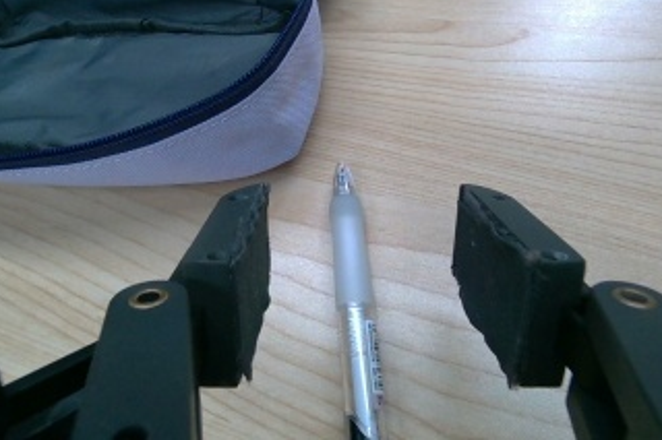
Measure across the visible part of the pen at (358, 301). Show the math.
Actual size ≈ 1.2 cm
Edge pixels: (336, 303), (373, 300)
Size in the image = √((373 − 336)² + (303 − 300)²) = 37 px
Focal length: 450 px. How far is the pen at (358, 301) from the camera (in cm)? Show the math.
Depth = focal length × actual size ÷ size in the image = 450 × 1.2 ÷ 37 = 14.6 cm
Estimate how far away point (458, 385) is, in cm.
12.8
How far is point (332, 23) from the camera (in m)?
0.217
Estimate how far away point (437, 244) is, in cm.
15.0
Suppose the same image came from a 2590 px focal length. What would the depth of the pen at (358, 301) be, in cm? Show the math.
Depth = focal length × actual size ÷ size in the image = 2590 × 1.2 ÷ 37 = 84.0 cm
